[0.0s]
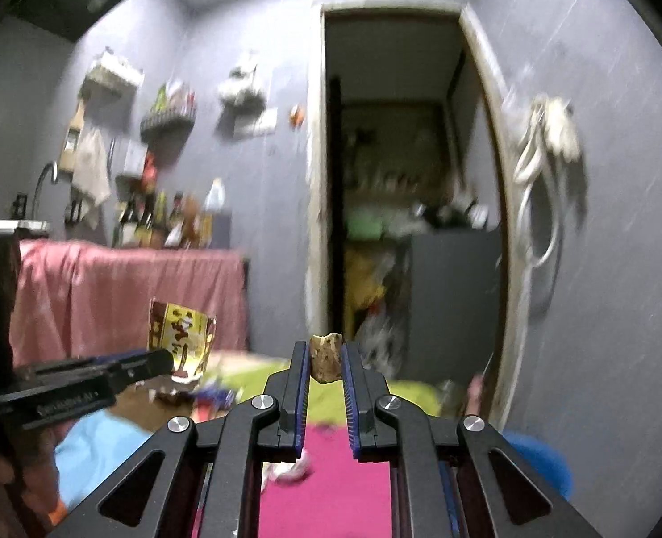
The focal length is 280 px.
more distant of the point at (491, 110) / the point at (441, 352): The point at (441, 352).
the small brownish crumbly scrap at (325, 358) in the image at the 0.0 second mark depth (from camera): 5 inches.
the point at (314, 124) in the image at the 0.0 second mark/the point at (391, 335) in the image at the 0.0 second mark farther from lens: The point at (391, 335) in the image at the 0.0 second mark.
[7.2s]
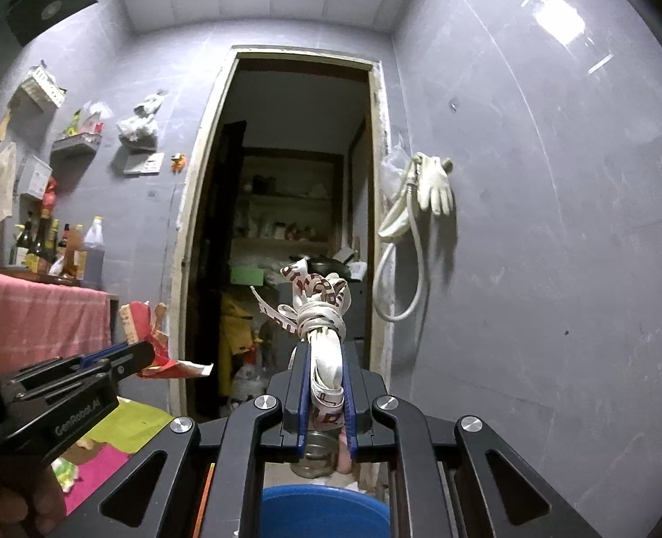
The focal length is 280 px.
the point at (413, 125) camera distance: 39 inches.
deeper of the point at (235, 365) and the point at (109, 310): The point at (235, 365).
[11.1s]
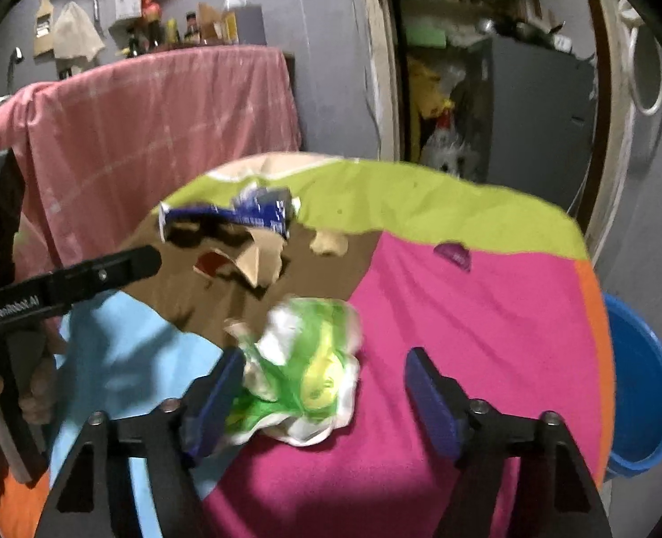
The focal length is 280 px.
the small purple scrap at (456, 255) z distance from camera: 7 inches.
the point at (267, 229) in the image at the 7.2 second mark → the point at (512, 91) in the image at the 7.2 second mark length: 78 inches.
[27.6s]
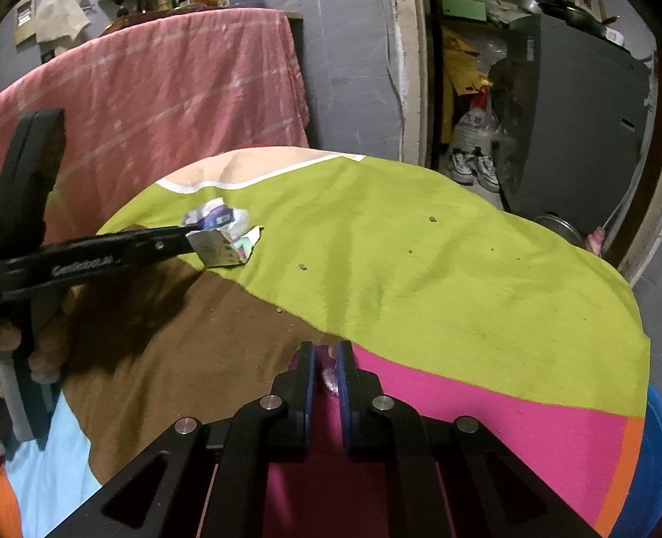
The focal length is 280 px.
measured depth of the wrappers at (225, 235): 6 inches.
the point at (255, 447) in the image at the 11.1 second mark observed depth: 4 inches.
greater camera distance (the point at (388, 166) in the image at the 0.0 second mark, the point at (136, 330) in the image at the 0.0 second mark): The point at (388, 166) in the image at the 0.0 second mark.
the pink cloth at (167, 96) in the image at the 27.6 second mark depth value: 10 inches.
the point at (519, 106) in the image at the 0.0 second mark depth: 27 inches.
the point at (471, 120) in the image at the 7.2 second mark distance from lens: 25 inches.
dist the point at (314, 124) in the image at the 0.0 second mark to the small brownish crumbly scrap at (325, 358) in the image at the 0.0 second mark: 37 inches.
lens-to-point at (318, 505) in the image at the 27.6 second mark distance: 3 inches.
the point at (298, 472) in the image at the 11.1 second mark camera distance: 3 inches.
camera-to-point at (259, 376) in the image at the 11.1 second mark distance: 4 inches.
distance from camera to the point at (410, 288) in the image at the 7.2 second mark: 36 inches.
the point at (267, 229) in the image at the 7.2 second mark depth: 86 inches.
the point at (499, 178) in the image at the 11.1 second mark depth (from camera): 35 inches.
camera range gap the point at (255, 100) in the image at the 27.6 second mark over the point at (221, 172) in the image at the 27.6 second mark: 6 inches.
